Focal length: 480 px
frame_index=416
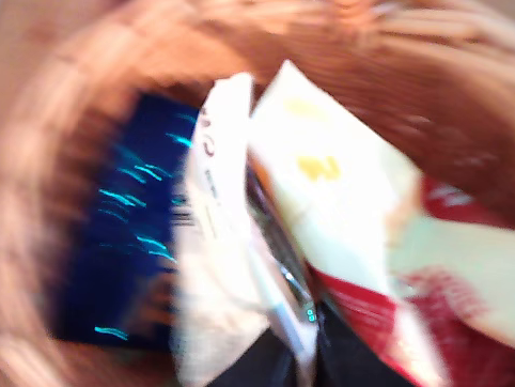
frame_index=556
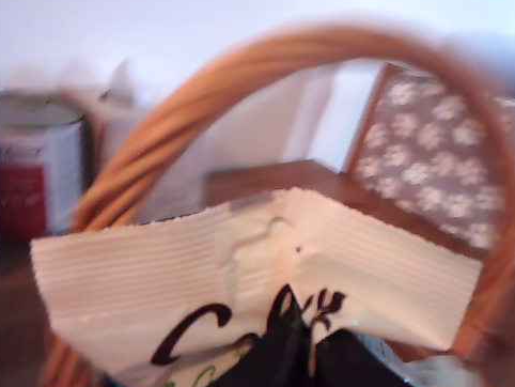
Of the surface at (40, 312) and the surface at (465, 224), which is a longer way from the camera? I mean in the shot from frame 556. The surface at (465, 224) is further away.
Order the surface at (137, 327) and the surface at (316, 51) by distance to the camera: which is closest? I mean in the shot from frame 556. The surface at (137, 327), by the look of it.
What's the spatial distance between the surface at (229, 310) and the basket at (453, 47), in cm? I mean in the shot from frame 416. 9.3 centimetres or so.
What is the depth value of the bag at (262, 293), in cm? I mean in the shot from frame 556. Estimated at 11.9 centimetres.
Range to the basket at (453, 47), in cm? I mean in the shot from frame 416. The depth is 13.2 centimetres.
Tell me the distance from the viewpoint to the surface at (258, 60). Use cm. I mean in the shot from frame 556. It's roughly 13.5 centimetres from the lens.
